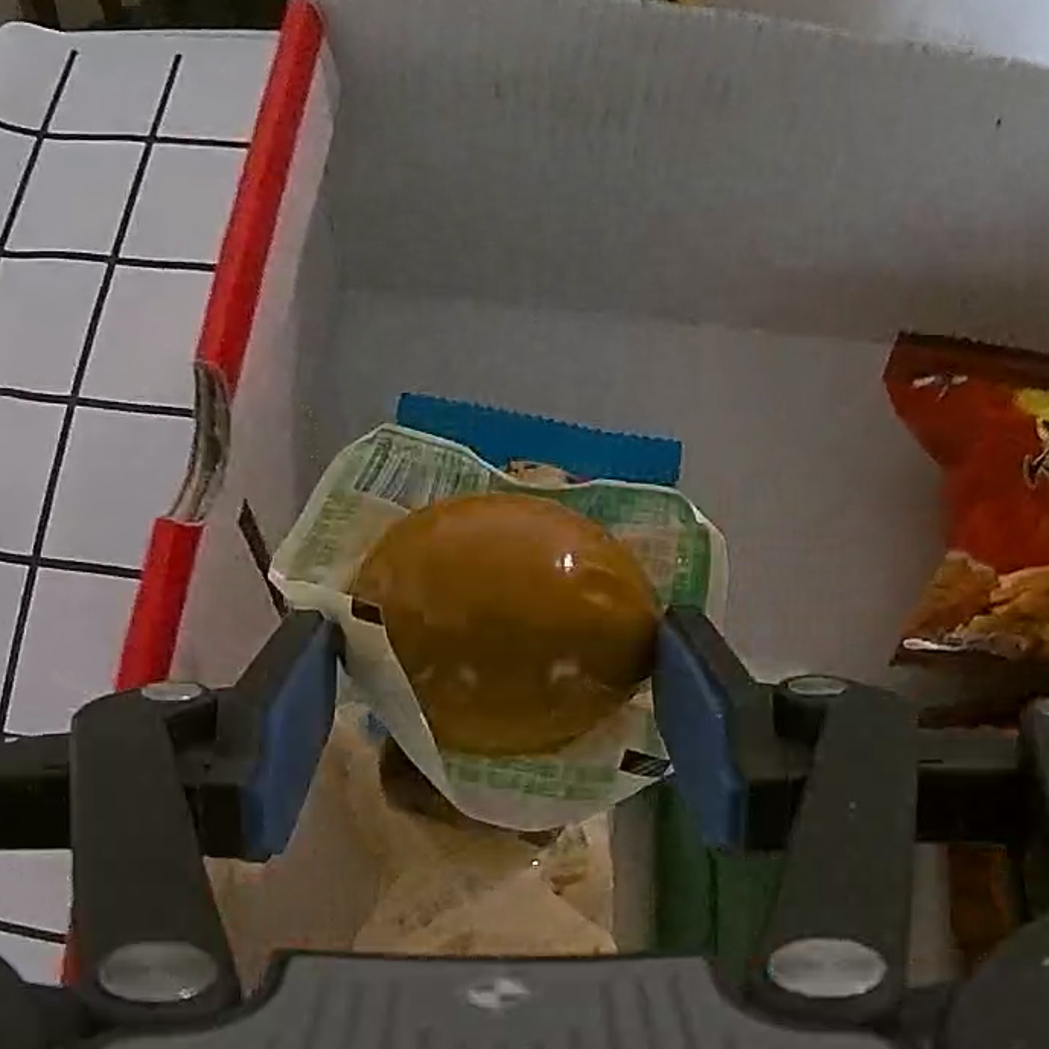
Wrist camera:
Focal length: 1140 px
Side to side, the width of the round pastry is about 1.3 inches.
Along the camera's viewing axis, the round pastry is 5.6 inches out.
